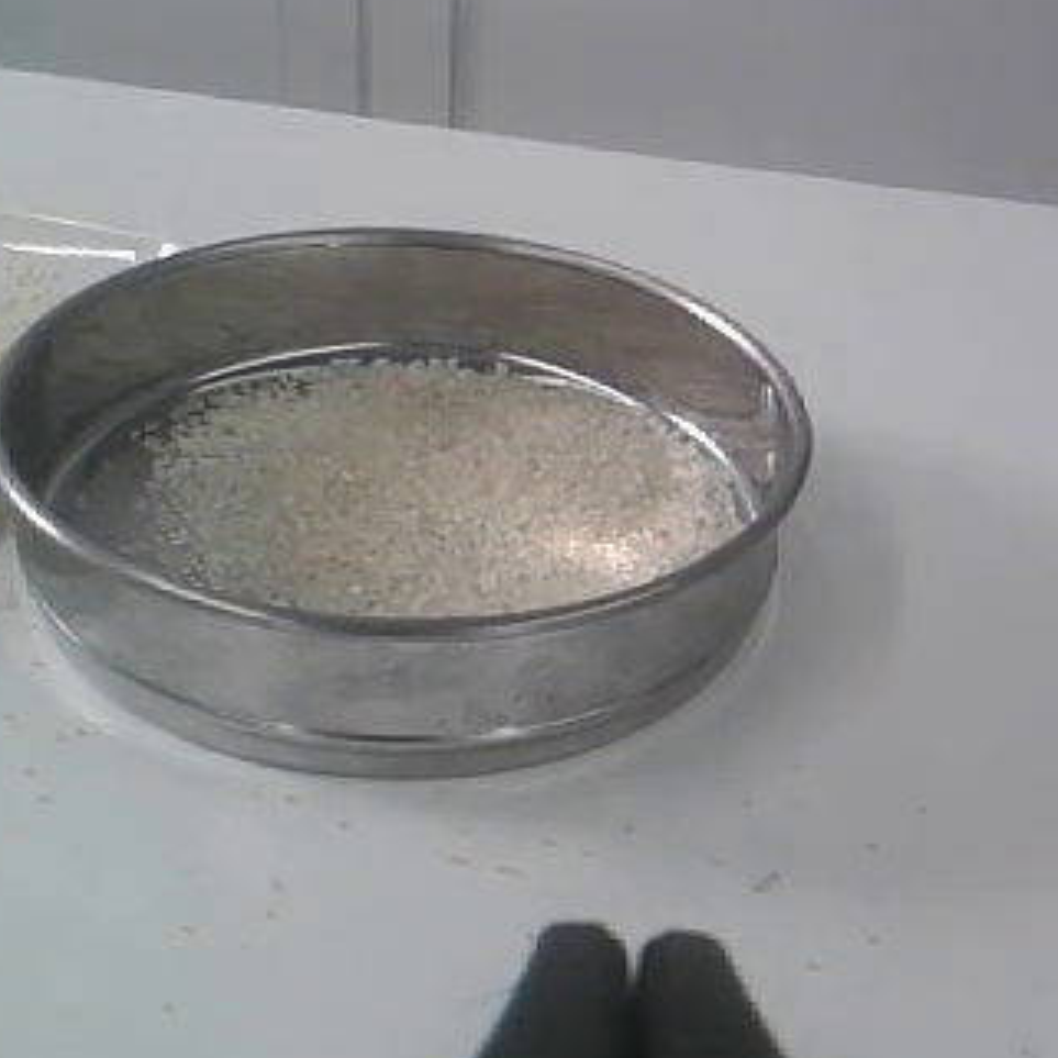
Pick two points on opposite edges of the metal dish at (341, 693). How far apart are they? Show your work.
Actual span: about 18.0 cm
Opposite edges: (11, 502), (792, 502)
Span in pixels = 792 - 11 = 781 px
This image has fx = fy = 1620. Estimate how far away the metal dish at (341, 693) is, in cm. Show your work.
Distance = focal length * actual span / span in pixels = 1620 * 18.0 / 781 = 37.3 cm
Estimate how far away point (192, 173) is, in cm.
63.8
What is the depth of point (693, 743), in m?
0.390
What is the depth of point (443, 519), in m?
0.444
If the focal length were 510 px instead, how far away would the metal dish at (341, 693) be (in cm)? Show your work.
Distance = focal length * actual span / span in pixels = 510 * 18.0 / 781 = 11.8 cm
